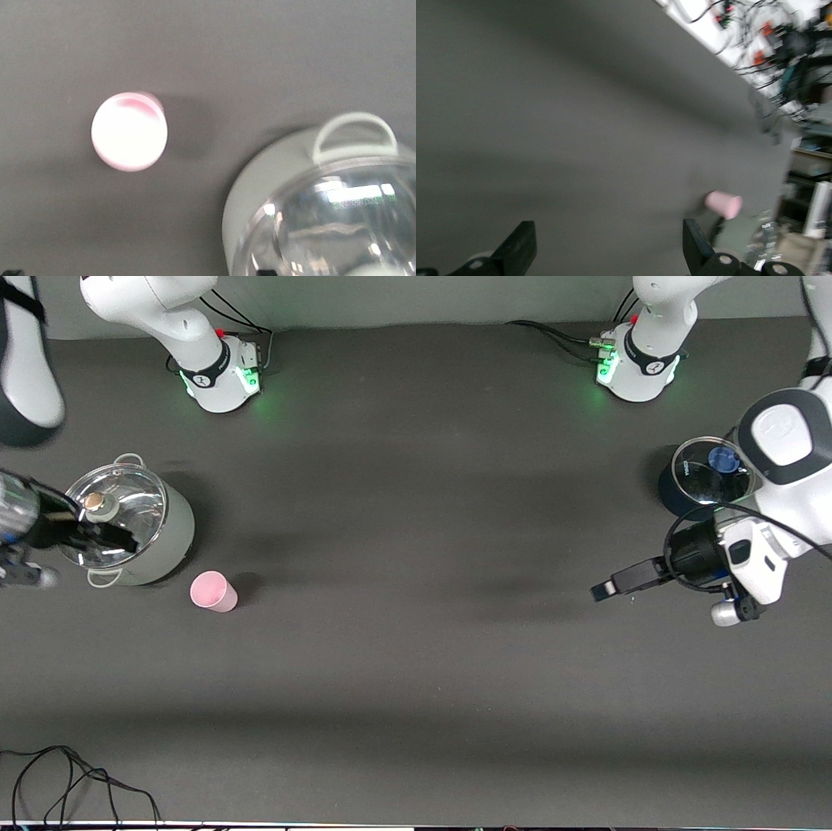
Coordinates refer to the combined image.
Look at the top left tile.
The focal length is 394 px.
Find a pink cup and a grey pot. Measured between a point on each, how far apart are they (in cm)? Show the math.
Pink cup: pixel (129, 130), depth ≈ 42.8 cm
Grey pot: pixel (358, 237), depth ≈ 44.9 cm
Difference in the image plane ≈ 28.9 cm
Depth difference = 44.9 − 42.8 = 2.1 cm
Straight-line distance = √(difference in the image plane² + depth difference²) = √(28.9² + 2.1²) = 29.0 cm
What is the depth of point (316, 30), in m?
0.433
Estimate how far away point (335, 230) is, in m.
0.452
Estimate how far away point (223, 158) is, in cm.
48.0
